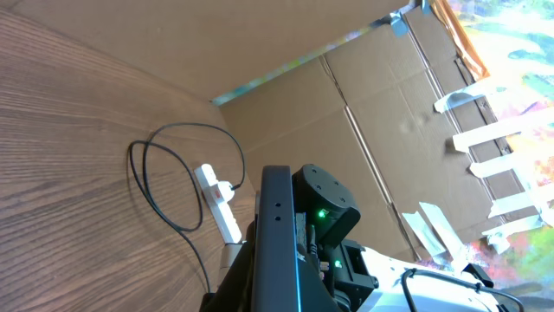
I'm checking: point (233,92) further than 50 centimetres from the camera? yes
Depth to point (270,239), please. about 8.1 centimetres
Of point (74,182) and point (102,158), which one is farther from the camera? point (102,158)
